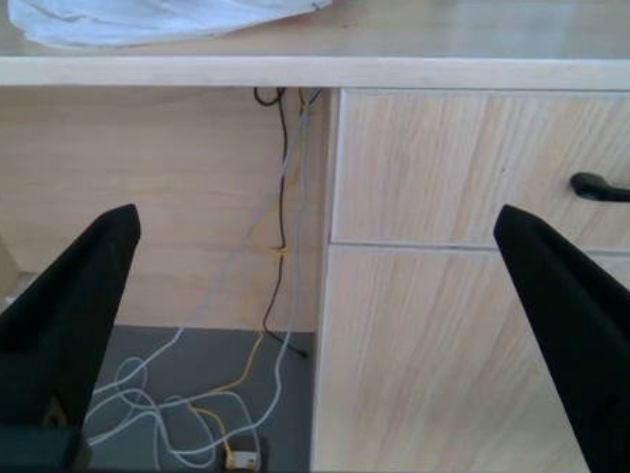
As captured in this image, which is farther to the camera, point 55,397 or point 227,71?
point 227,71

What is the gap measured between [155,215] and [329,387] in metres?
0.668

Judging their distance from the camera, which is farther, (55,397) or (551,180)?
(551,180)

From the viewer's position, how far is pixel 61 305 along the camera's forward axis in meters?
0.086

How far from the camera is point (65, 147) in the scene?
3.070ft

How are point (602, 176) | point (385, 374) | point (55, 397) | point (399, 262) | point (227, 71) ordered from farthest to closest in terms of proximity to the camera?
point (385, 374) > point (399, 262) > point (602, 176) > point (227, 71) > point (55, 397)

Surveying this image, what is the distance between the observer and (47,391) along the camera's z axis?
75 millimetres

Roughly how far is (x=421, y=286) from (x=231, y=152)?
1.977ft

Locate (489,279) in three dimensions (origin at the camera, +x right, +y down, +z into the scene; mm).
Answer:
(151, 38, 418)

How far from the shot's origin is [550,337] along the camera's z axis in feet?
0.356

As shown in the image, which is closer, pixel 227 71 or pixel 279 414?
pixel 227 71

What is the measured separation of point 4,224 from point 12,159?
214mm

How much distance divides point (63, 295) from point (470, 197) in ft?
1.059

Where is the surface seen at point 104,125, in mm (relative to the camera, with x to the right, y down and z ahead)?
(-416, -219, 899)

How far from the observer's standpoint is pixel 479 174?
34.8 centimetres

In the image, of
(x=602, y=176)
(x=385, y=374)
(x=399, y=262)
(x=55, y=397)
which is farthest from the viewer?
(x=385, y=374)

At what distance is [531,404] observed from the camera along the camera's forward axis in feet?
1.807

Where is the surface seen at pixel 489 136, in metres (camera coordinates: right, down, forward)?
(0.118, -0.068, 0.327)

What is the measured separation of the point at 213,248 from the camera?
110.5 cm

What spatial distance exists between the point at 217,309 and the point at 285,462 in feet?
1.377

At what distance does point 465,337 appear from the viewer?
472 mm

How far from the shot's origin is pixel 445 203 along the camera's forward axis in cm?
36.5

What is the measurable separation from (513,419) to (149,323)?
40.55 inches
